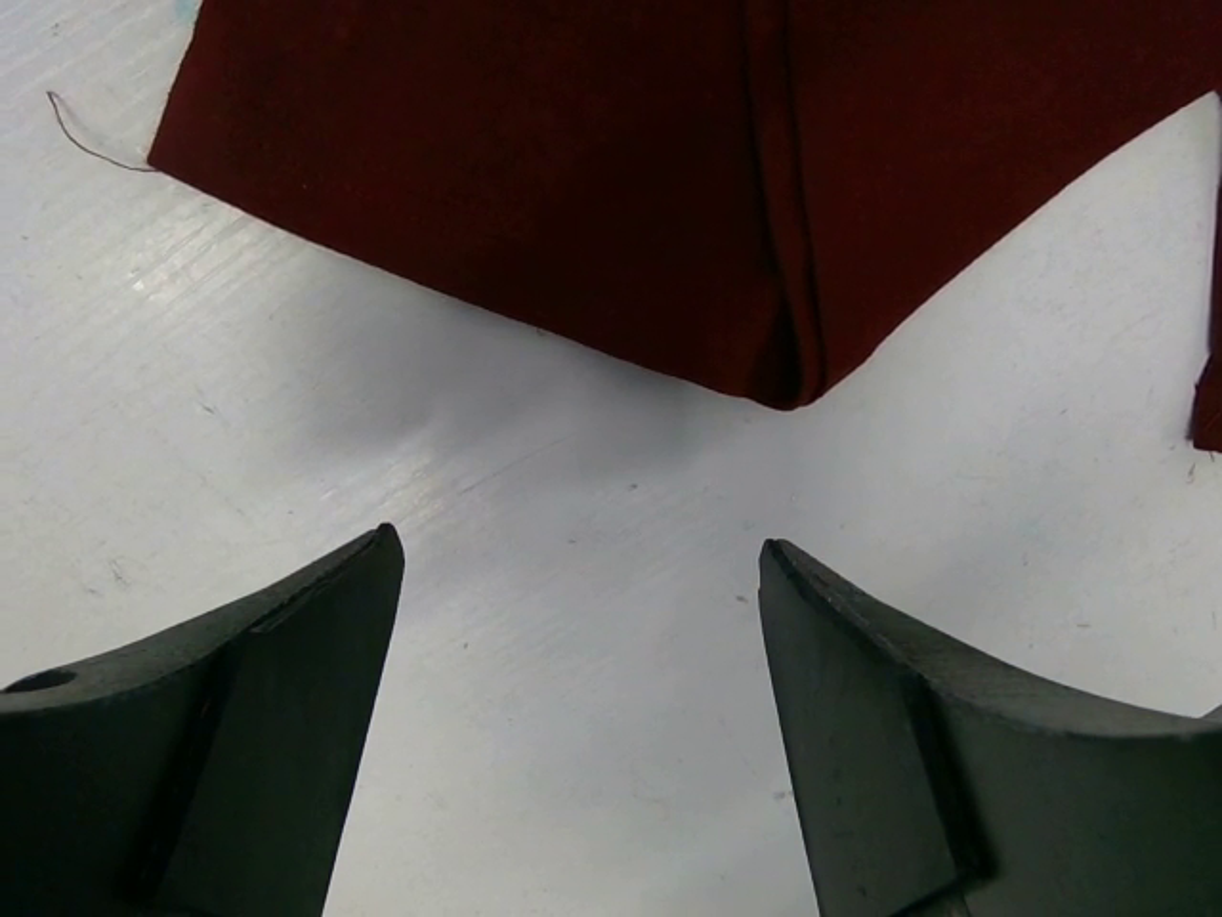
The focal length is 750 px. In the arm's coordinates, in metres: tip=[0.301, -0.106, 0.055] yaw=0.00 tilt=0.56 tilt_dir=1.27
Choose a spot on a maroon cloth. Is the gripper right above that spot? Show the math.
Maroon cloth: pixel (718, 191)
Going straight down, the gripper lands at: (554, 470)
Gap right in the picture ~ 0.039 m
Gap up in the picture ~ 0.068 m
Picture right, in the arm's axes = (cos(yaw), sin(yaw)) = (cos(0.00), sin(0.00)) = (1.000, 0.000)
Picture up, in the arm's axes = (-sin(yaw), cos(yaw)) = (0.000, 1.000)
Move = gap right * picture right + gap up * picture up = 0.039 * (1.000, 0.000) + 0.068 * (0.000, 1.000) = (0.039, 0.068) m
Target = tip + move = (0.301, -0.106) + (0.039, 0.068) = (0.340, -0.038) m
Distance to move = sqrt(0.039**2 + 0.068**2) = 0.078 m
Lined up (within 0.02 m)? 0.078 >= 0.02, so no
